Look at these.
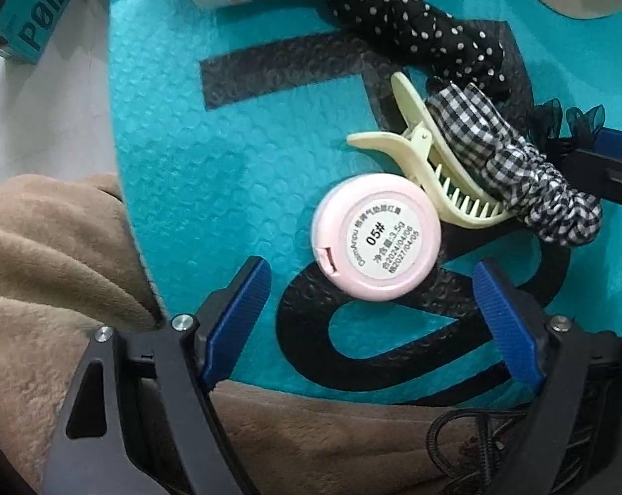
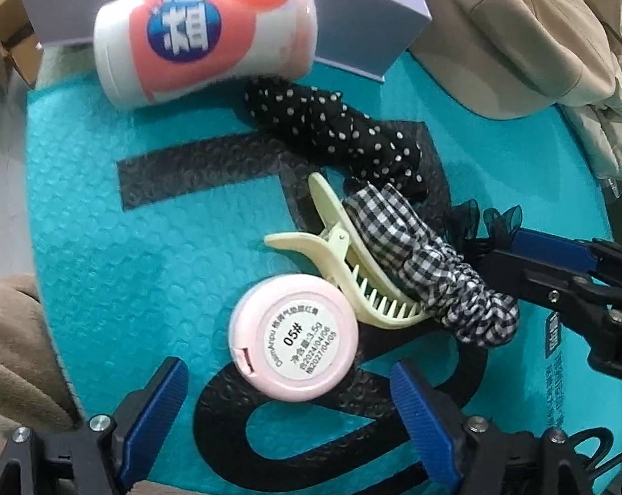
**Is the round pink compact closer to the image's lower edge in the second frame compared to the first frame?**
Yes.

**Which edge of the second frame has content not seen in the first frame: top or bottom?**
Top.

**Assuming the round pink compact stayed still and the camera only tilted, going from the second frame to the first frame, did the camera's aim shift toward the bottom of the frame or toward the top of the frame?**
Toward the bottom of the frame.

